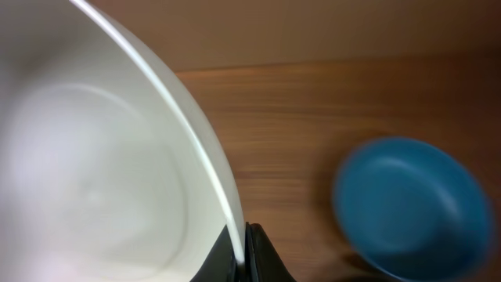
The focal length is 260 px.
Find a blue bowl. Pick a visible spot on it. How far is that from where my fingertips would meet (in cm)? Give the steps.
Where the fingertips would meet: at (247, 233), depth ≈ 9.5 cm
Blue bowl: at (411, 206), depth ≈ 39.2 cm
Forward = object depth − fingertip depth = 39.2 − 9.5 = 29.7 cm
Right of the fingertips ≈ 25.4 cm
Down from the fingertips ≈ 6.8 cm
Straight-line distance = √(forward² + right² + down²) = √(29.7² + 25.4² + 6.8²) = 39.7 cm
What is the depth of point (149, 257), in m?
0.126
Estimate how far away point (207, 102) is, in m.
0.495
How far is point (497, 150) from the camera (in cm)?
42.3
